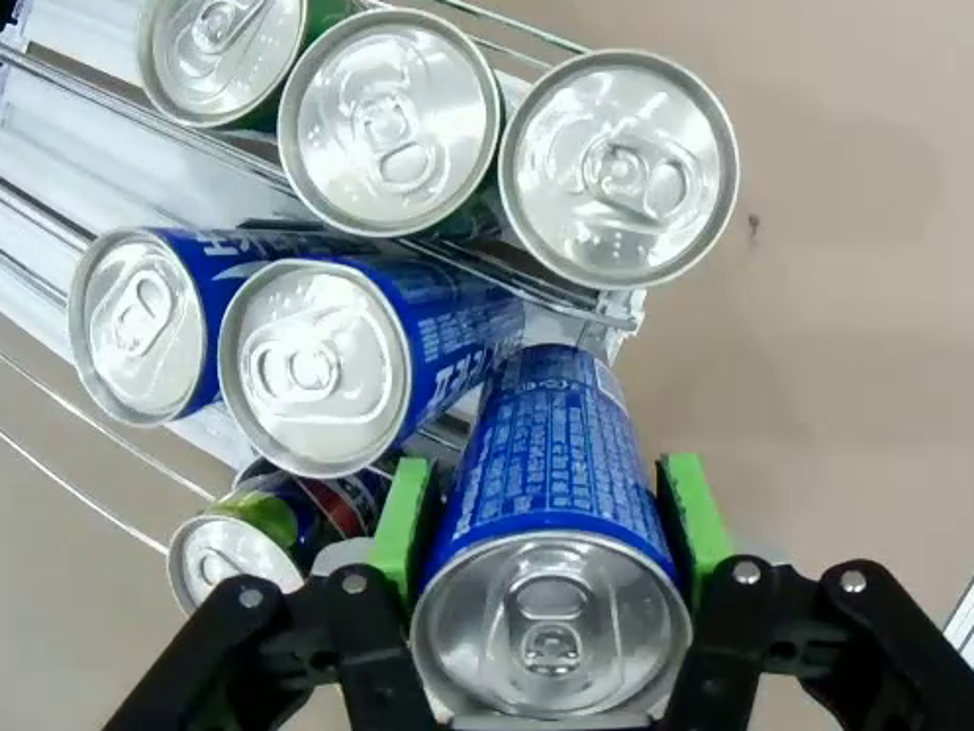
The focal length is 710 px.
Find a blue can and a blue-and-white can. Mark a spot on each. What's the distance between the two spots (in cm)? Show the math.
Blue can: pixel (153, 289), depth ≈ 16.2 cm
Blue-and-white can: pixel (551, 616), depth ≈ 10.6 cm
Gap in the image plane ≈ 11.5 cm
Depth gap = 16.2 − 10.6 = 5.6 cm
Distance = √(gap in the image plane² + depth gap²) = √(11.5² + 5.6²) = 12.8 cm
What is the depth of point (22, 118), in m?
0.303
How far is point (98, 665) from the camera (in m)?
0.336
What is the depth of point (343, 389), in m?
0.159
